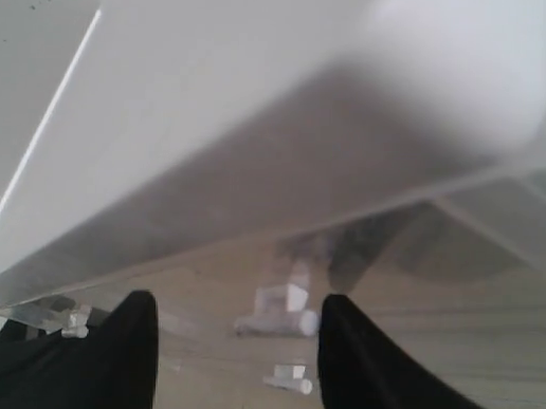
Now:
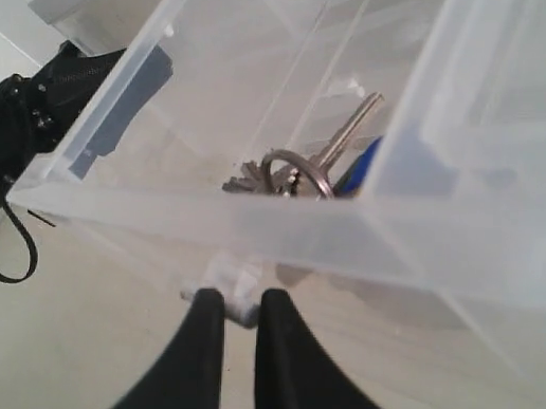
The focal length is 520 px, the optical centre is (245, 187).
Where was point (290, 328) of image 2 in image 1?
on the gripper
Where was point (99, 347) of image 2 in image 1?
out of view
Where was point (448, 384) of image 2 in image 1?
out of view
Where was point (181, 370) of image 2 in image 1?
on the gripper
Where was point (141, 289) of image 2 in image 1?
out of view
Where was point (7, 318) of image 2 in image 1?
out of view
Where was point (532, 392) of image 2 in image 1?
out of view
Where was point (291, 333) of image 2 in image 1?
on the gripper
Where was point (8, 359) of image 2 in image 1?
out of view
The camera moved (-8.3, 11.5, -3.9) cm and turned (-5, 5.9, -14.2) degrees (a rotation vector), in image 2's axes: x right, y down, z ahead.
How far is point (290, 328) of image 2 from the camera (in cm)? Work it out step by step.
Match in image 1: it moves with the camera, so can't triangulate
Depth by eye ≈ 9.7 cm
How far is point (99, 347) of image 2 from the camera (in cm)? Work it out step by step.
Match in image 1: out of view, so can't triangulate
Depth by eye ≈ 48.4 cm
